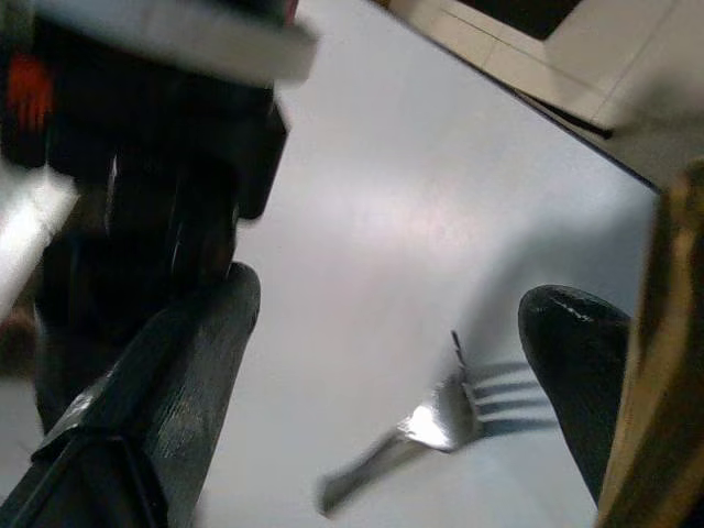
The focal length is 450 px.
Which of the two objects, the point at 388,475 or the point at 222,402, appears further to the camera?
the point at 388,475

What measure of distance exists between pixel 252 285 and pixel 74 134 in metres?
0.048

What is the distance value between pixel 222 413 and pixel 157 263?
0.035 meters

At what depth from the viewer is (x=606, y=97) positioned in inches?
38.36

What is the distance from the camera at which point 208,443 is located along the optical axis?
0.072 m

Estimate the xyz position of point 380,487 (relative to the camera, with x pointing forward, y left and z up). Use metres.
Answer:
(0.204, -0.012, -0.102)

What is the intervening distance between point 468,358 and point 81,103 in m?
0.142

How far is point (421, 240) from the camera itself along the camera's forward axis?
210 mm

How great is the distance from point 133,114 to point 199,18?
0.025m

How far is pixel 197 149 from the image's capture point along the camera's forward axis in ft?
0.317

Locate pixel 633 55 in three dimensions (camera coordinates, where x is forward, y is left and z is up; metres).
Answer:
(0.933, -0.590, 0.445)

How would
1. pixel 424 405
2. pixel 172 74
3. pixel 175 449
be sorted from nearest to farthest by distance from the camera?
pixel 175 449
pixel 172 74
pixel 424 405

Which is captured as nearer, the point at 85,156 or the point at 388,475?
the point at 85,156

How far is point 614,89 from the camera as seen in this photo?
37.80 inches

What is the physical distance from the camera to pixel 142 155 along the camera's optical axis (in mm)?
93

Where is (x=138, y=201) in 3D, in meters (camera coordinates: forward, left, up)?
(0.092, 0.044, 0.013)

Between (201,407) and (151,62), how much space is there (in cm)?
6.3

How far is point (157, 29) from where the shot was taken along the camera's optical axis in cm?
7.7

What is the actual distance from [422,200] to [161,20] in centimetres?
15.2

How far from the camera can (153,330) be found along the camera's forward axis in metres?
0.071

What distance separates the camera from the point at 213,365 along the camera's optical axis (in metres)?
0.075

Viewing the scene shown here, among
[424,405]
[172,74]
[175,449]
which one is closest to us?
[175,449]

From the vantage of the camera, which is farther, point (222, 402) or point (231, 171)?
point (231, 171)
